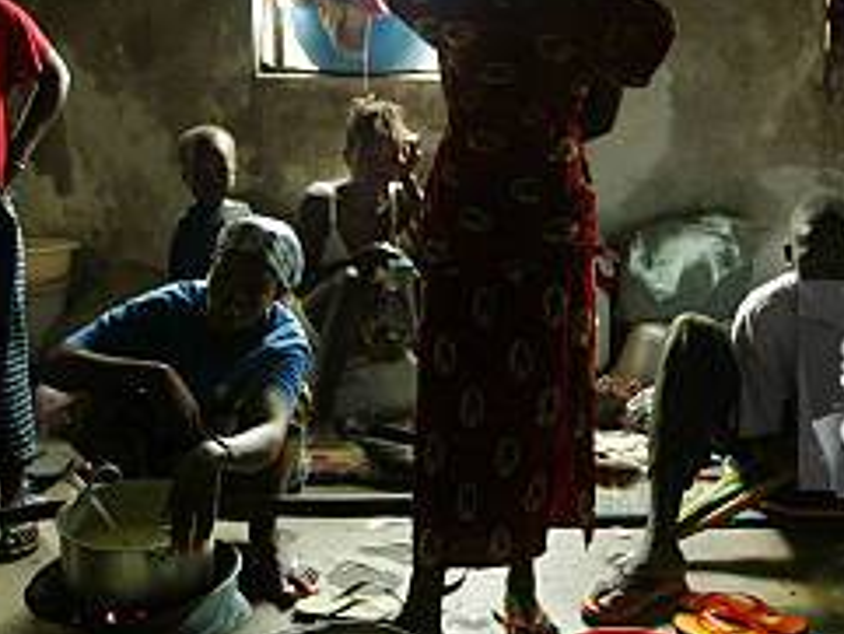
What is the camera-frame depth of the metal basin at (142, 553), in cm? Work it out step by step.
Edges: (57, 543), (214, 543)
True size parallel to the image plane ≈ 34.6 cm
Size in pixels = 214 − 57 = 157 px
Focal length ≈ 1530 px
Depth = focal length × true size / size in pixels = 1530 × 34.6 / 157 = 337.2 cm
